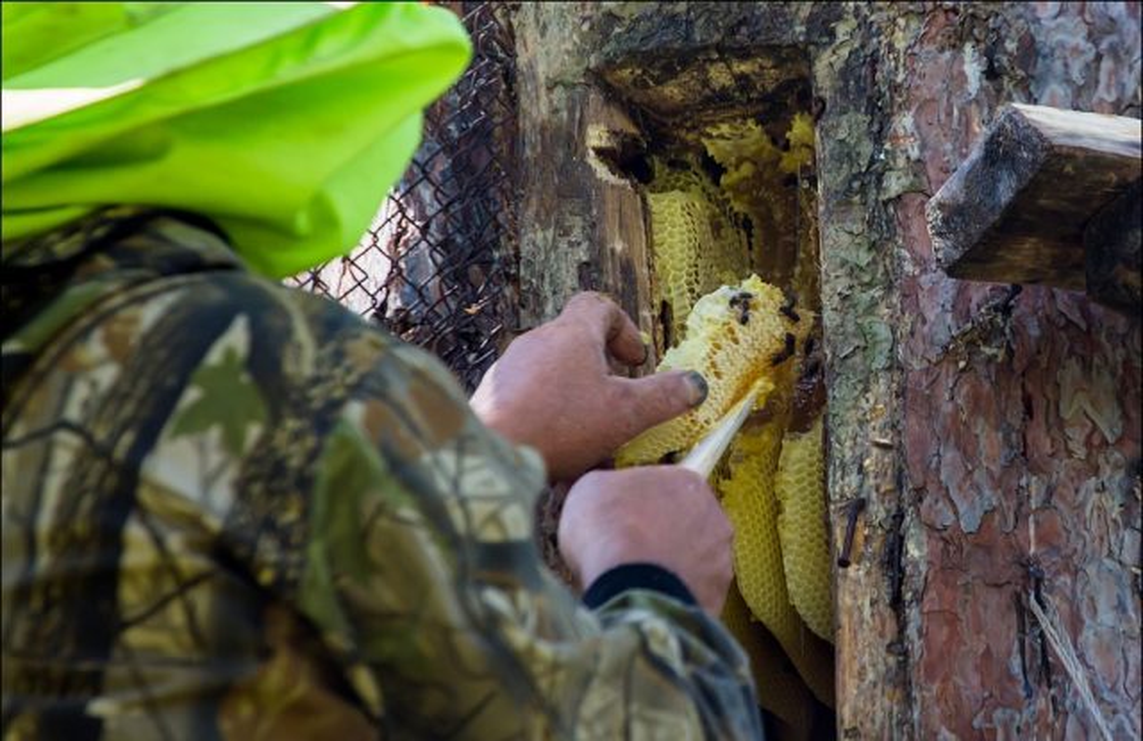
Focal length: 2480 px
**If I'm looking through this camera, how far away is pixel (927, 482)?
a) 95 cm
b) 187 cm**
b

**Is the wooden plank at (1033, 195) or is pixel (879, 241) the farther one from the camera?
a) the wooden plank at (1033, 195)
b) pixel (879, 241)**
b

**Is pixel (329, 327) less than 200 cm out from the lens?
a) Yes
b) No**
a

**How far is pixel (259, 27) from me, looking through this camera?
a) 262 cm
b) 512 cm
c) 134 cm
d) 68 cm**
c

